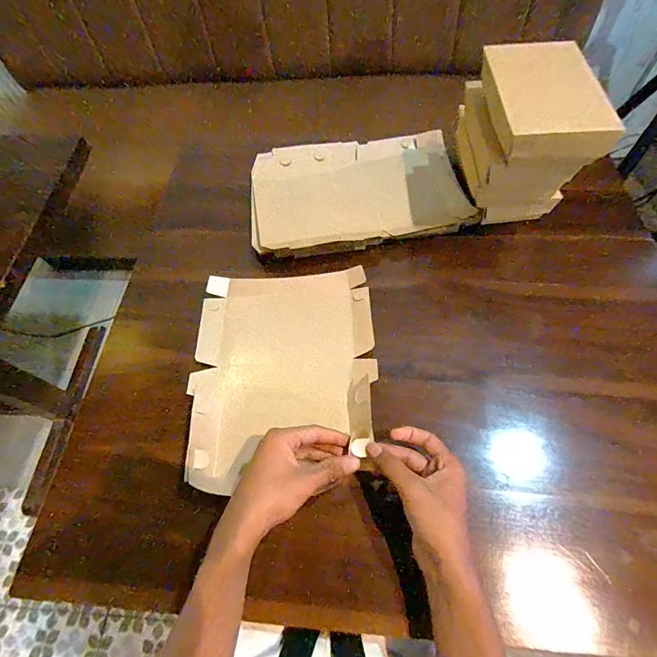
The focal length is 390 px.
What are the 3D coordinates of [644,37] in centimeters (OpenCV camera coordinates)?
(103.1, -95.1, 125.8)

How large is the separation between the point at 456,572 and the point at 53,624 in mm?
1216

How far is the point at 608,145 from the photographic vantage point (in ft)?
1.331

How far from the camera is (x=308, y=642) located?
1.322 ft

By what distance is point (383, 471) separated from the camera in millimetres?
374

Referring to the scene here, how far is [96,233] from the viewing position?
656 mm

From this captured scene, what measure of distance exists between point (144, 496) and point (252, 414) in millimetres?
202

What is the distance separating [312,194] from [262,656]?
0.619 m

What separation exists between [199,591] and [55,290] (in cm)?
62.7

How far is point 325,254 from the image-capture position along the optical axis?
1.889 ft

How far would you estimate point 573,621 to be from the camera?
1.362 ft

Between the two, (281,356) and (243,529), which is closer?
(243,529)

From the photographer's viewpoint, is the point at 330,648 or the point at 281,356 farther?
the point at 281,356

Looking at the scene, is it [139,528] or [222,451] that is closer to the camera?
[222,451]

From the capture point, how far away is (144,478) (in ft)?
1.765

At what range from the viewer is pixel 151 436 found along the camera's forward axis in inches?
21.86

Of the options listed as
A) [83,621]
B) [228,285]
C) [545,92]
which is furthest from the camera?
[83,621]

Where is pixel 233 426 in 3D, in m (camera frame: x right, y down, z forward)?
(-0.118, 0.121, 0.478)

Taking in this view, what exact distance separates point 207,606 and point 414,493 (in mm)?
193

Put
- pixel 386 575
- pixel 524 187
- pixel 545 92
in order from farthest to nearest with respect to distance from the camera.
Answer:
pixel 524 187 > pixel 545 92 > pixel 386 575

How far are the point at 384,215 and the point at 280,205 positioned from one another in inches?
6.62

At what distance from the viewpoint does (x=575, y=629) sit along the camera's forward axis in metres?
0.412

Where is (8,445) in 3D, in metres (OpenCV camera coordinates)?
(-1.037, 0.378, 1.249)
